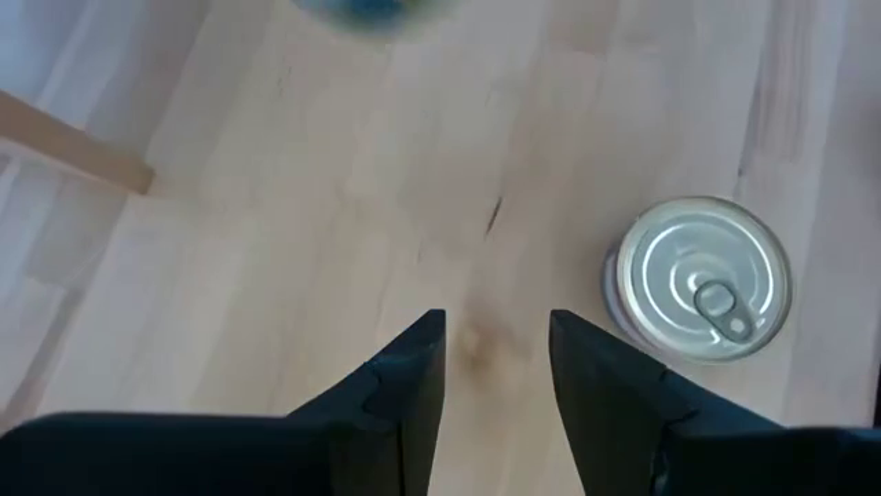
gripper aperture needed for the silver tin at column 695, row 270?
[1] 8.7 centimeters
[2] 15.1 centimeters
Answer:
[1]
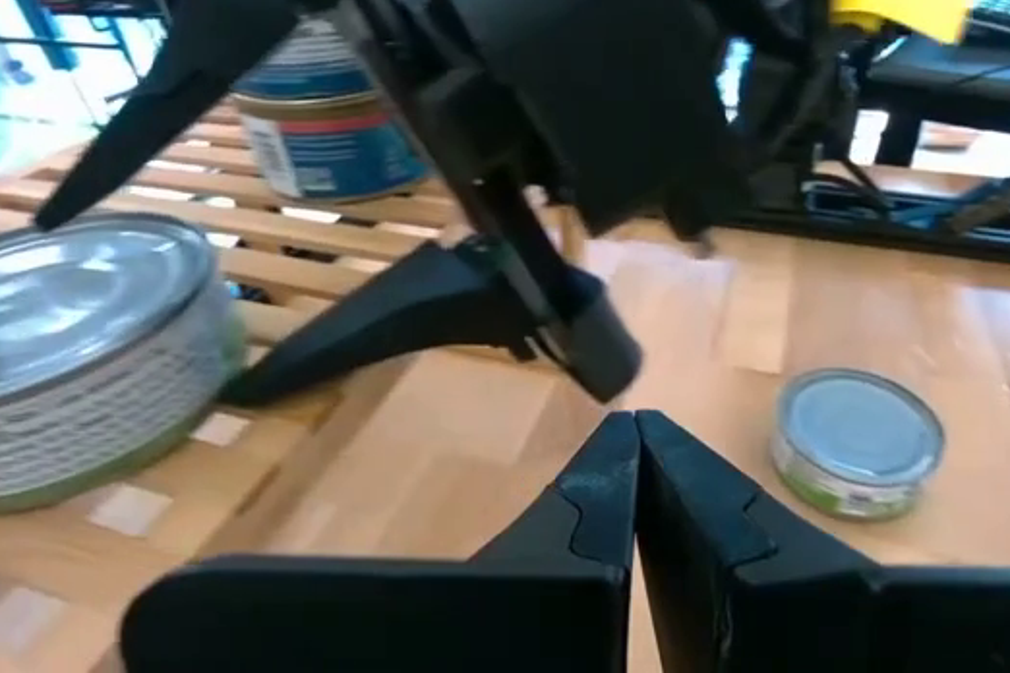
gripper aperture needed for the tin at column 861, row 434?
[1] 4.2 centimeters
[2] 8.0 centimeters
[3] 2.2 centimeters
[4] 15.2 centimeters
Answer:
[2]
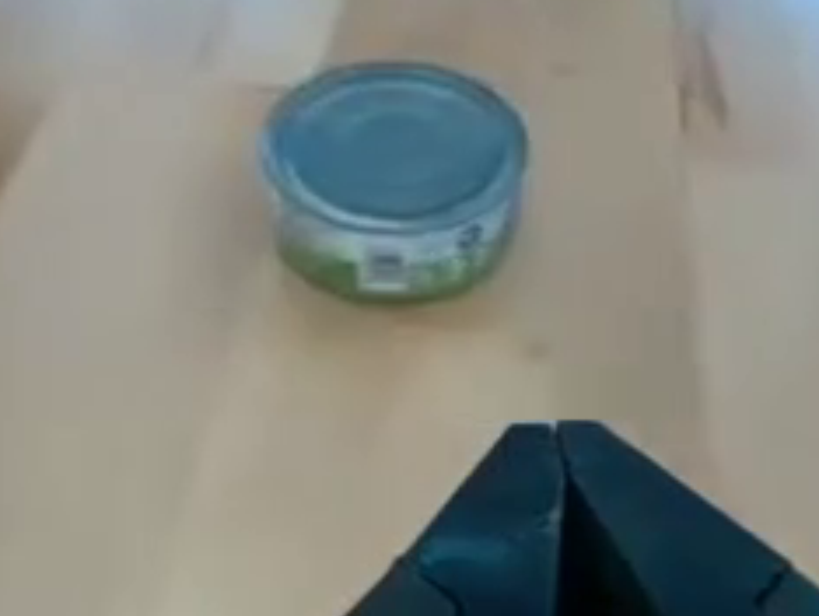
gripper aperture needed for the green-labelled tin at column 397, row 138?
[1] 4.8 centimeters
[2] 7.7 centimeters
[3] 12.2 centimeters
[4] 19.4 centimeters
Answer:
[2]
